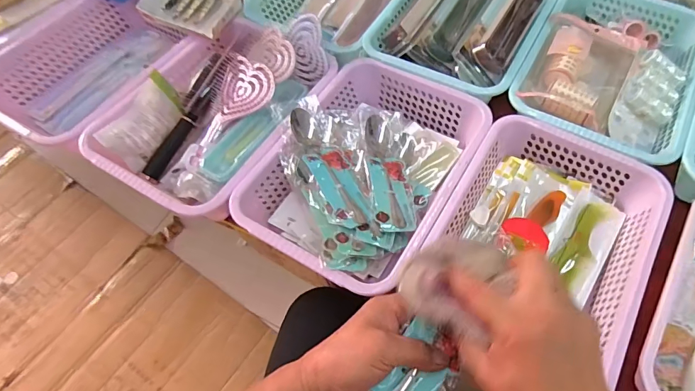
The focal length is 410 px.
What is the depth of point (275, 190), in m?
0.551
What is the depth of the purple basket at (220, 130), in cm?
64.5
